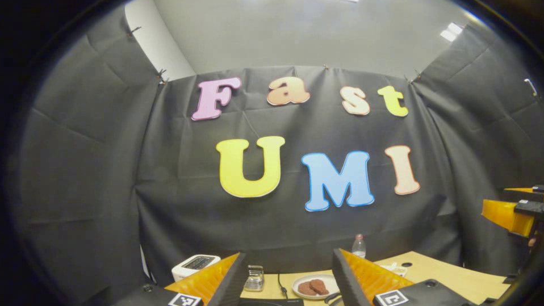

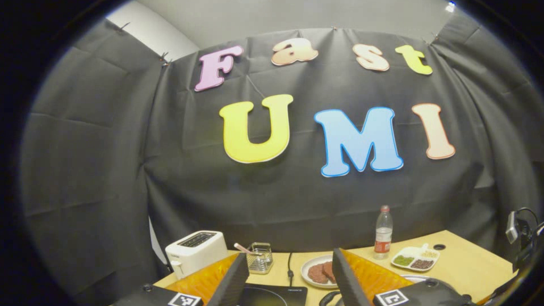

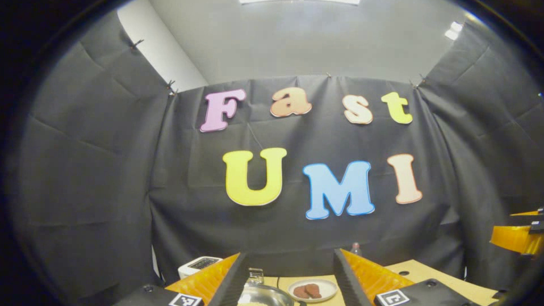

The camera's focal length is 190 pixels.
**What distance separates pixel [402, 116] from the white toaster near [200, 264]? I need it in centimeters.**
151.8

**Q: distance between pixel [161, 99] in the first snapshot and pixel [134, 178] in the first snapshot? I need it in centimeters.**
64.0

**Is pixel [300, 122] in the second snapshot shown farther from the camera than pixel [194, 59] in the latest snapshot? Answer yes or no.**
no

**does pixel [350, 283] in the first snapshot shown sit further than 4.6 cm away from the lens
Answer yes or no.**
yes

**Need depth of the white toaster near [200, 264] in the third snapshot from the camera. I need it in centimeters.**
59.7

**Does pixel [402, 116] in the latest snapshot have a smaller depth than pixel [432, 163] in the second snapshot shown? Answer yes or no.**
no

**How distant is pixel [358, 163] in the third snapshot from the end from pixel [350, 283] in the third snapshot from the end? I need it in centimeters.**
91.5

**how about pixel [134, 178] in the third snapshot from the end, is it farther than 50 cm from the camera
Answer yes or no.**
yes

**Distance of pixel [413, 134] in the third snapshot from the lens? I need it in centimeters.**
92.1

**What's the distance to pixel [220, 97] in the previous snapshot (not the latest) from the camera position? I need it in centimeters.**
88.5

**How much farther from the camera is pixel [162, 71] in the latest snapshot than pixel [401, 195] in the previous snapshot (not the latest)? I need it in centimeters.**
101.0

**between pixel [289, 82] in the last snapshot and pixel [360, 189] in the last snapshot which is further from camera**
pixel [289, 82] in the last snapshot

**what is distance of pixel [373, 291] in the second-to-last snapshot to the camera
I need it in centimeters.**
5.7

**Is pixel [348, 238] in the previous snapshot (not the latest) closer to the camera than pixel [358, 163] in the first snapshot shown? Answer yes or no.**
yes

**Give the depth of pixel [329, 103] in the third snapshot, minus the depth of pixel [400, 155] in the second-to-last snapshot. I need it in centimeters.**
43.5

